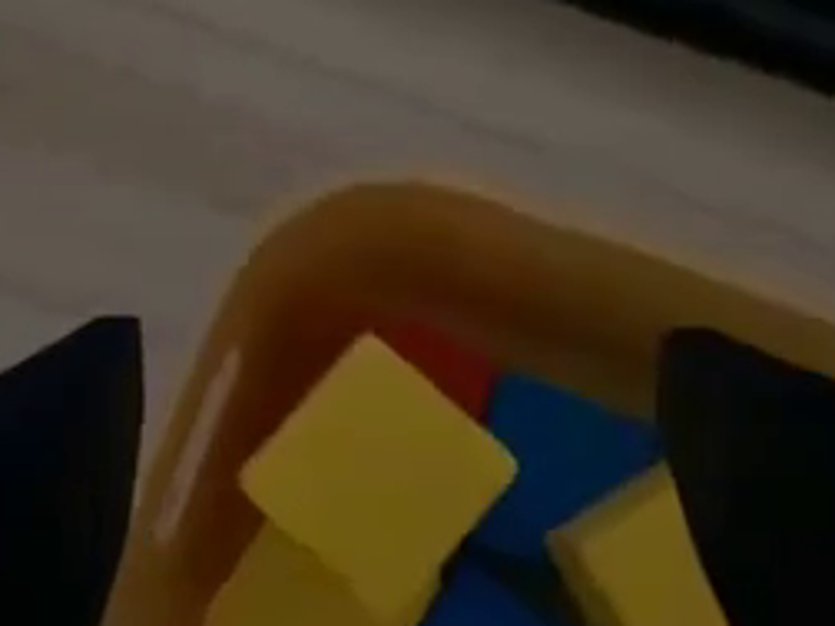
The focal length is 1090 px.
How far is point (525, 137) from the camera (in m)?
0.23
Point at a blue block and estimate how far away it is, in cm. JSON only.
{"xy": [584, 448], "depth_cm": 18.6}
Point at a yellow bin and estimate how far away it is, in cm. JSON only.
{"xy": [571, 303], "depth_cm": 18.5}
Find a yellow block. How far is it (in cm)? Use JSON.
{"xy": [379, 475], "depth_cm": 16.0}
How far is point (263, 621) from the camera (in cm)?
17.6
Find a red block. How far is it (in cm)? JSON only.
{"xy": [468, 369], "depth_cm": 19.1}
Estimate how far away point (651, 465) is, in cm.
18.4
